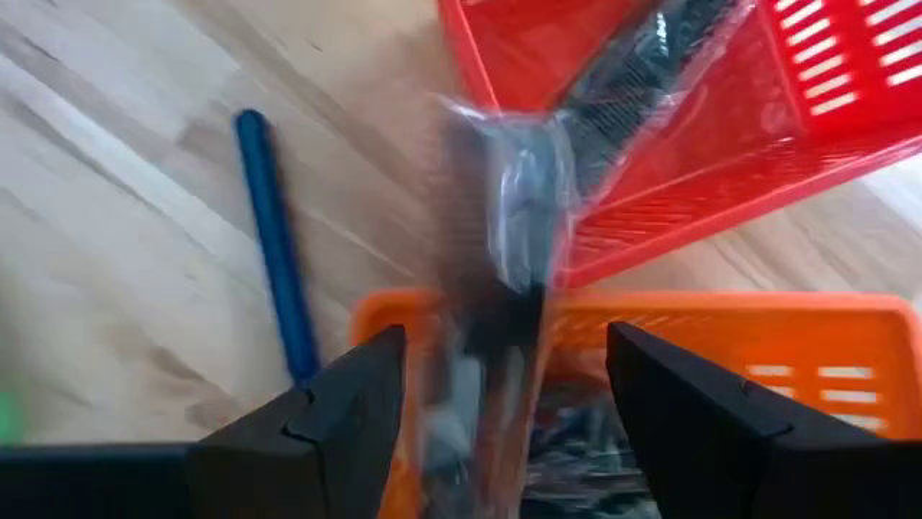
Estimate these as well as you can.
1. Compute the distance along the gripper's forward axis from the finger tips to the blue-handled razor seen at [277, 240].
Roughly 4.7 centimetres ahead of the tips.
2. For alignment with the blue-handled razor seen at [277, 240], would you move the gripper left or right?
Should be left.
